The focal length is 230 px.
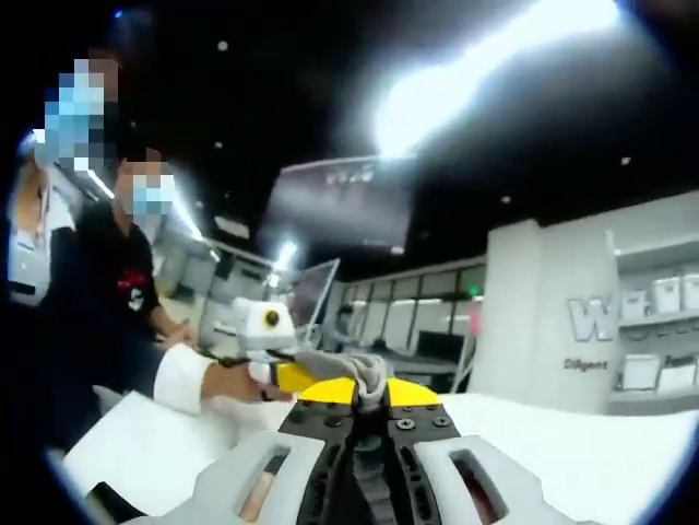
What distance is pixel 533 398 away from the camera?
1641 millimetres

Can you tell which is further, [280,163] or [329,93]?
[280,163]

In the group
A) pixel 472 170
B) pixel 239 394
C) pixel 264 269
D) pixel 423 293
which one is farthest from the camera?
pixel 264 269

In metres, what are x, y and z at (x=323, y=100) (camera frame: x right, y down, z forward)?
(-0.329, -1.426, 1.517)

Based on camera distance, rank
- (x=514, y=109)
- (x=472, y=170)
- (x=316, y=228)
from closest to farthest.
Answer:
(x=316, y=228)
(x=514, y=109)
(x=472, y=170)

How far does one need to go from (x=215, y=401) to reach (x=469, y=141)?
238.9 cm

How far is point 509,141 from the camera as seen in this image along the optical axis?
1.56 meters

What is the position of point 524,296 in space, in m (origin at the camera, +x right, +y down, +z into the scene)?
(1.841, 0.286, 2.170)

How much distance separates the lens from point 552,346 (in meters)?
1.71

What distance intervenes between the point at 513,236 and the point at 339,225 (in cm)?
269.9

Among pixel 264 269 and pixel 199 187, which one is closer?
pixel 199 187

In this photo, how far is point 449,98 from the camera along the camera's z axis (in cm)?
111.7

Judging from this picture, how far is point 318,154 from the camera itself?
7.071 ft

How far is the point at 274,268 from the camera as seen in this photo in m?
5.57

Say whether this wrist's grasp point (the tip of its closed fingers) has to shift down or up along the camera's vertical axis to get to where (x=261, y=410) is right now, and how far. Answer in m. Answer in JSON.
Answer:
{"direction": "down", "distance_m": 0.216}

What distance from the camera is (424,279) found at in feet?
14.64

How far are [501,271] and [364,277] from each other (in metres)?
3.91

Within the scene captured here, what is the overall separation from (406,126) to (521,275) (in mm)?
2089

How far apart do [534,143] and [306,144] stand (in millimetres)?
2242

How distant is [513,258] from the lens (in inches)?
95.53

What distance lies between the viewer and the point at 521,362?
1934 millimetres

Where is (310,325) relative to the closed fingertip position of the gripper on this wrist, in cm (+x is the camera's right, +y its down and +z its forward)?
(-15.0, 8.5, 46.0)

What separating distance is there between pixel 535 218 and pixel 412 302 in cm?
285.0

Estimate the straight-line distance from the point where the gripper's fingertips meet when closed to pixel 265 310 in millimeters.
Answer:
239

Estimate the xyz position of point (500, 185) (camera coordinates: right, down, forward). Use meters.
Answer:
(1.515, -0.953, 2.104)

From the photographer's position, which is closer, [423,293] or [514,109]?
[514,109]

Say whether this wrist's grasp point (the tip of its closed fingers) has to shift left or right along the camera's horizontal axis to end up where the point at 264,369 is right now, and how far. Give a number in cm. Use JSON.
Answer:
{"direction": "left", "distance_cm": 12.9}
